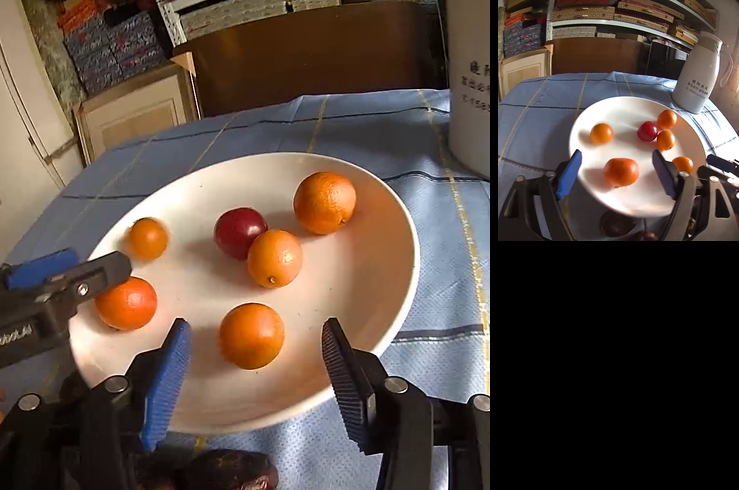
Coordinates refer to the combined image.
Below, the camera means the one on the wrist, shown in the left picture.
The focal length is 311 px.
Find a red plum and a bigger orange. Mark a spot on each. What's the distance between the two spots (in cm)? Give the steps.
Red plum: at (240, 232), depth ≈ 21.7 cm
Bigger orange: at (325, 202), depth ≈ 20.8 cm
Offset across the image ≈ 6.2 cm
Depth offset = 21.7 - 20.8 = 0.9 cm
Straight-line distance = sqrt(offset across the image^2 + depth offset^2) = sqrt(6.2^2 + 0.9^2) = 6.3 cm
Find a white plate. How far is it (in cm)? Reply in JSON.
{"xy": [382, 266], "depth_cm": 18.3}
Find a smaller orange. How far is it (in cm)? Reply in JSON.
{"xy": [146, 237], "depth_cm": 24.4}
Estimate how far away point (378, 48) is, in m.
0.79
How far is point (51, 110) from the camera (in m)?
1.09
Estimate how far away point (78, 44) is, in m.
1.05
